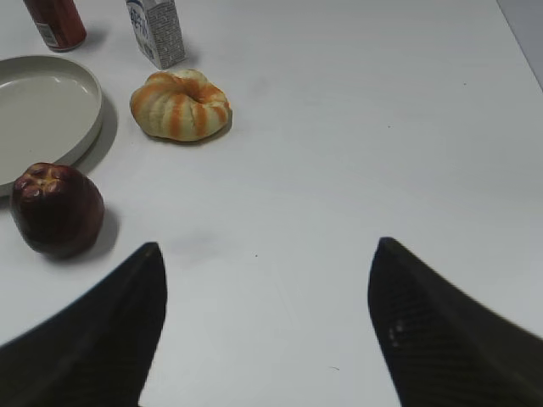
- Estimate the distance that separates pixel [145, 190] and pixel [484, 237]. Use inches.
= 12.7
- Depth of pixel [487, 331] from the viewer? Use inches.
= 2.9
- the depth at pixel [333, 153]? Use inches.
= 17.2
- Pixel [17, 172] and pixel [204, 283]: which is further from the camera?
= pixel [17, 172]
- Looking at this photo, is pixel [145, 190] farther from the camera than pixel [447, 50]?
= No
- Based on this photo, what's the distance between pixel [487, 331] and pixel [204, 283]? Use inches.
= 12.1
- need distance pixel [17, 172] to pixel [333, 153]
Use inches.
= 12.9
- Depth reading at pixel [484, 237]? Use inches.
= 14.6
